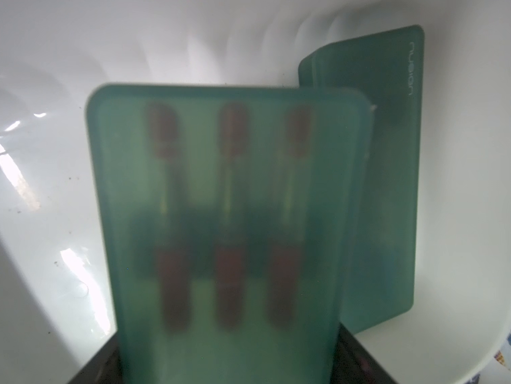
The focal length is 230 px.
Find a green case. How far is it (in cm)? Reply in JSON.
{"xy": [373, 63], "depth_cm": 12.2}
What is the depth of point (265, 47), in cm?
13.2
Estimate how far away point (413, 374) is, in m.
0.159
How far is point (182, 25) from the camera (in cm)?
12.0
